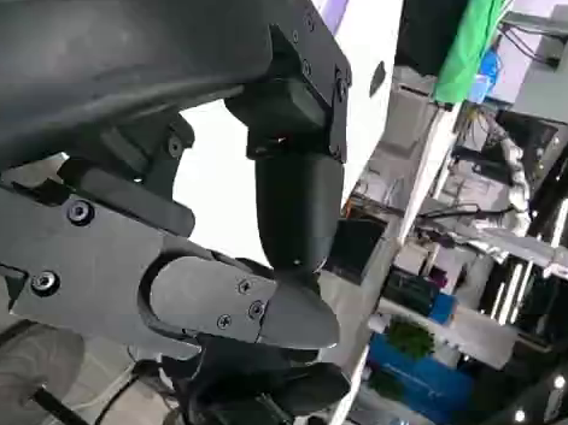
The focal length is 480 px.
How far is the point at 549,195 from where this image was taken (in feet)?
15.641

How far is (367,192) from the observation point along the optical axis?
8.439ft

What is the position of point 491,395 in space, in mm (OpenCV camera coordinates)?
(2085, 1852, 4808)

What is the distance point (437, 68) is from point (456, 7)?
5.98 inches

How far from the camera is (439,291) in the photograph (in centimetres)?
512.5

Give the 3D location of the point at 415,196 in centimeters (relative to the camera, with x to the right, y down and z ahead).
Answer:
(38.8, -4.7, 141.0)

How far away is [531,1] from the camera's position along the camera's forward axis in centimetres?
170.5

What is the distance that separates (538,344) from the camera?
15.288 ft

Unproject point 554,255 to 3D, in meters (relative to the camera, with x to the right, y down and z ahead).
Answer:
(1.246, 0.201, 2.194)

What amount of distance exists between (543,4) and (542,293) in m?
3.770

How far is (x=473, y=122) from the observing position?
8.309ft

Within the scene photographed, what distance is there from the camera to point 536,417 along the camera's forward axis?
4209mm

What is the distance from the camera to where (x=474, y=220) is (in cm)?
234.7

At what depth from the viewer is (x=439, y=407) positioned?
16.367ft

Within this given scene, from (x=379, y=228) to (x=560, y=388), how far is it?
246.5 cm

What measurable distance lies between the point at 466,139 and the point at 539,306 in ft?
9.602
